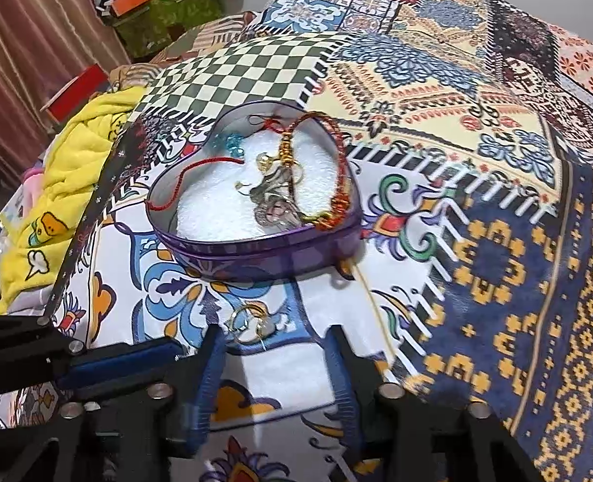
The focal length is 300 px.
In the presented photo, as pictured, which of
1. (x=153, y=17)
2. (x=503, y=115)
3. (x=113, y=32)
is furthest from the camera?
(x=113, y=32)

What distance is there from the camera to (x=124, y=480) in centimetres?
3.9

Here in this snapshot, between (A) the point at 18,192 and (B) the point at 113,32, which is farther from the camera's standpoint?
(B) the point at 113,32

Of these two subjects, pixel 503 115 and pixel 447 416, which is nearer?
pixel 447 416

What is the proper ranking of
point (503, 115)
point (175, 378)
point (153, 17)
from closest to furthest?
point (175, 378) < point (503, 115) < point (153, 17)

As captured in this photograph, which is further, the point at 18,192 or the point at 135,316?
the point at 18,192

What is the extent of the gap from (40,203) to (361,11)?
0.641 m

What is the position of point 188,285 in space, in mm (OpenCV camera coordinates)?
(-53, 22, 142)

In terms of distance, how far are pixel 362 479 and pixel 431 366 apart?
55mm

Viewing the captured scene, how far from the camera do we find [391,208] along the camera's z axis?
0.153m

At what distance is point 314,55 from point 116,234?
19.3 centimetres

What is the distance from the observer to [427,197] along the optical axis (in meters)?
0.144

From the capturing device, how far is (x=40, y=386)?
11.6 centimetres

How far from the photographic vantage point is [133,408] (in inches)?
2.44

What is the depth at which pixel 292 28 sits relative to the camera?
0.391m

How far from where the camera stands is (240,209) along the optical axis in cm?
13.7

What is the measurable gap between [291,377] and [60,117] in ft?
4.018

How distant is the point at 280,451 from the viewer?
10.0 centimetres

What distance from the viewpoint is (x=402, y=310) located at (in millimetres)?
128

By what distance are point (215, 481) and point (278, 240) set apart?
106 mm

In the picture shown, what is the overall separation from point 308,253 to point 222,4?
1.844m

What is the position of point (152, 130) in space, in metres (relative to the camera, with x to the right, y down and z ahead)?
(-0.119, -0.096, 0.223)

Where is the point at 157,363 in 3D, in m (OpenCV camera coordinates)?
(-0.059, 0.052, 0.112)
